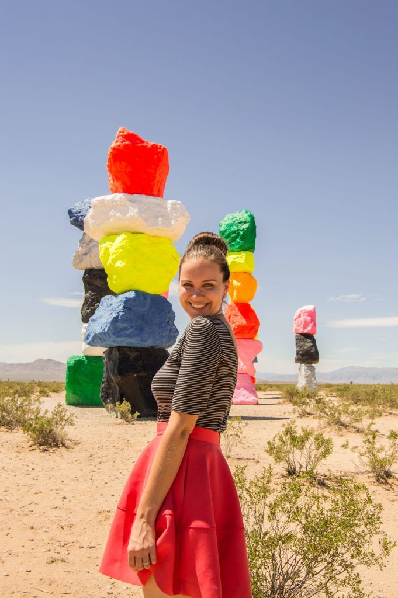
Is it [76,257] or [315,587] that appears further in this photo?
[76,257]

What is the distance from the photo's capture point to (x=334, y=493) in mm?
3197

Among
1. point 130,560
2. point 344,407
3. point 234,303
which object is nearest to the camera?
point 130,560

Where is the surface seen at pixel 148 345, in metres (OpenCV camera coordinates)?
(-0.96, 0.89, 9.24)

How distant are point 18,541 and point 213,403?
291 centimetres

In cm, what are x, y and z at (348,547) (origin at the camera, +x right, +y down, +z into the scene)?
(92, 153, 297)

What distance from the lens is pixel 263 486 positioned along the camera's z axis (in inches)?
122

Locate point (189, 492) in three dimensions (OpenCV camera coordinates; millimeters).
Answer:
(-32, 620, 1548)

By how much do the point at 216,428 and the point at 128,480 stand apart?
0.36 meters

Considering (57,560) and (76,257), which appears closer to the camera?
(57,560)

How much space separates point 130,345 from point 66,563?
586 centimetres

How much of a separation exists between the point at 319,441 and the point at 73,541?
2.79 meters

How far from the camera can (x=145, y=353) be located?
938cm

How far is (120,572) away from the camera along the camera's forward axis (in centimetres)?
162

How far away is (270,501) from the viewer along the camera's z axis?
4754mm

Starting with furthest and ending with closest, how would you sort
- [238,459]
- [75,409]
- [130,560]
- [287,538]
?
1. [75,409]
2. [238,459]
3. [287,538]
4. [130,560]

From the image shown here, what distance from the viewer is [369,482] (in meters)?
5.77

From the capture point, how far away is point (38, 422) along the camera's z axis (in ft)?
21.4

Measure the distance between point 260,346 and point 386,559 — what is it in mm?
11438

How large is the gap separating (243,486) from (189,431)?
6.22 ft

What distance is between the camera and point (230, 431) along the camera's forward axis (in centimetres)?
895

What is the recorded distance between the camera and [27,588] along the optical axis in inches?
120

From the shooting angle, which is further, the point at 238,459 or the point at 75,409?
the point at 75,409
